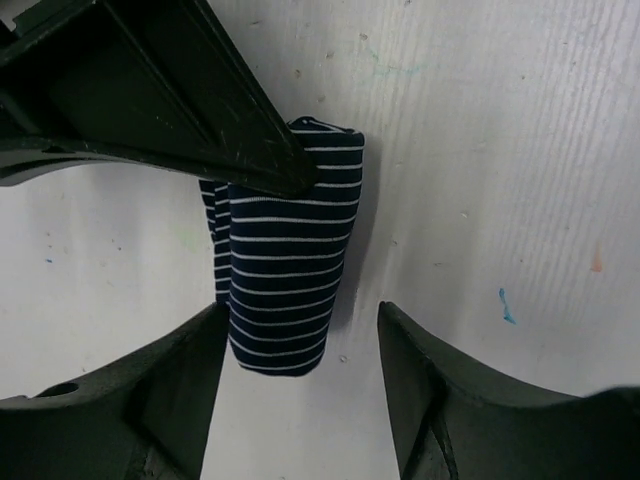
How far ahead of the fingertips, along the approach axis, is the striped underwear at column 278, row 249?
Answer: 0.015 m
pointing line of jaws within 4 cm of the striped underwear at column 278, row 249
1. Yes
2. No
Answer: 1
